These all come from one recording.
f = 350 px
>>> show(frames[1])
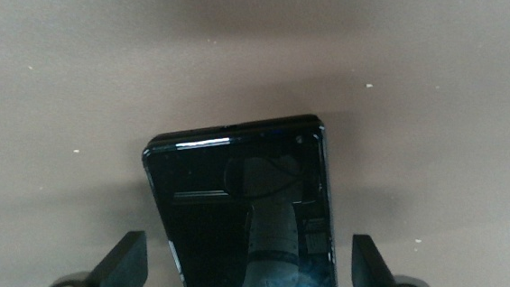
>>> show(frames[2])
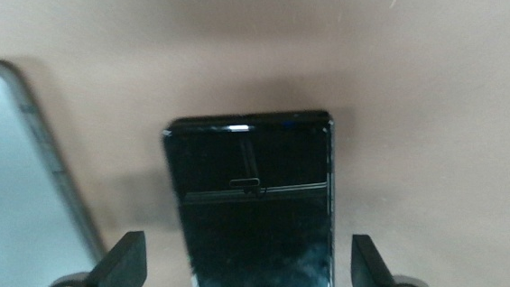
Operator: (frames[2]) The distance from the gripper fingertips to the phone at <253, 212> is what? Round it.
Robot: approx. 3 cm
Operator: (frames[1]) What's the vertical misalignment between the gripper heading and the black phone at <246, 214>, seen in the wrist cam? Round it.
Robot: up by 2 cm
